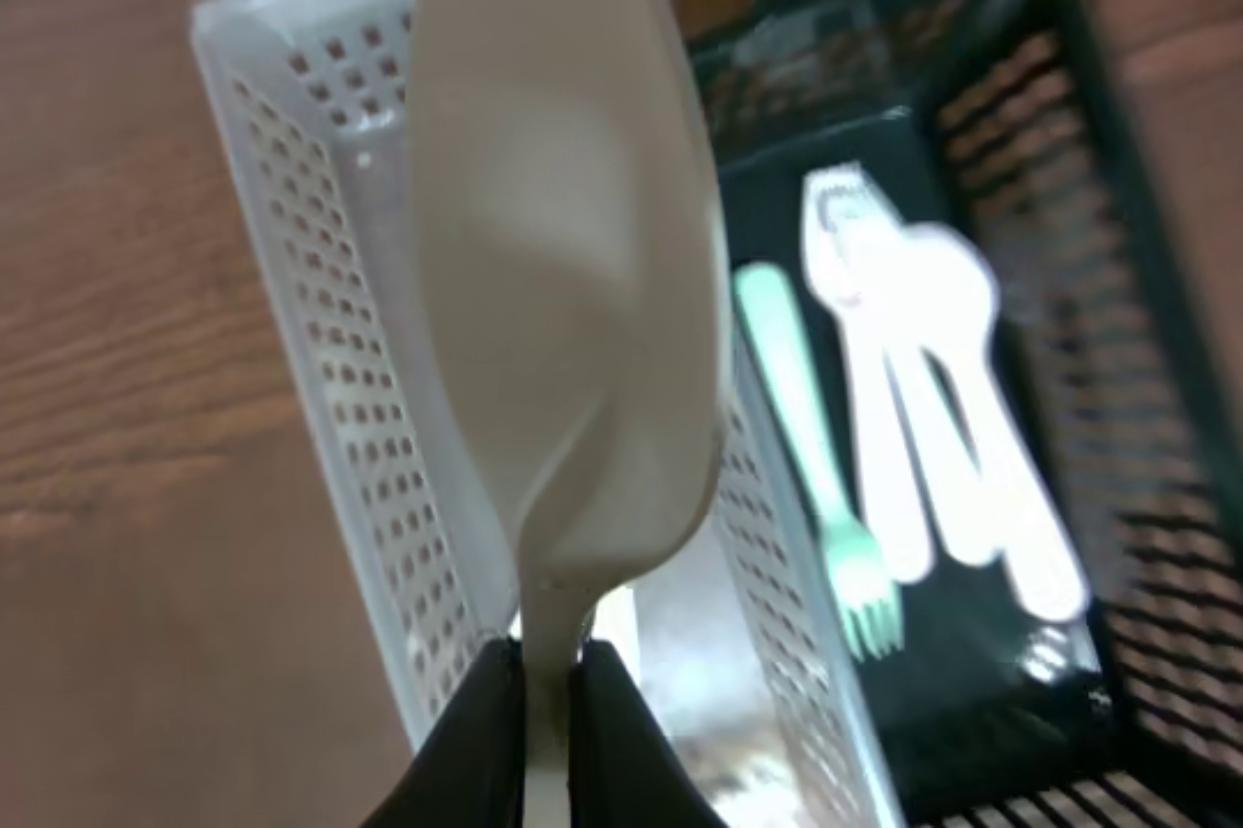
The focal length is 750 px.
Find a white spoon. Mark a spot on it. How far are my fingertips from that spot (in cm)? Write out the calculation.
Where the fingertips would meet: at (533, 679), depth ≈ 9.5 cm
White spoon: at (951, 297), depth ≈ 27.6 cm
Ahead = object depth − fingertip depth = 27.6 − 9.5 = 18.1 cm
Right of the fingertips ≈ 15.4 cm
Down from the fingertips ≈ -7.7 cm
Total distance = √(ahead² + right² + down²) = √(18.1² + 15.4² + (-7.7)²) = 25.0 cm
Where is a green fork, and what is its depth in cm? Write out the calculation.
Pixel: (864, 587)
Edges: (758, 265), (885, 654)
Apparent size = √((885 − 758)² + (654 − 265)²) = 409 px
Physical size ≈ 15.9 cm
Depth = focal length × physical size ÷ apparent size = 750 × 15.9 ÷ 409 = 29.2 cm
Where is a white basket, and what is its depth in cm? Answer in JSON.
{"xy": [300, 58], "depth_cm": 24.8}
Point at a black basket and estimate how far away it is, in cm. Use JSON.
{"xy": [951, 90], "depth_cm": 26.4}
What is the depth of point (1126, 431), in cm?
24.0
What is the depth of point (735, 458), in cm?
24.3
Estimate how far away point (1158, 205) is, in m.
0.203
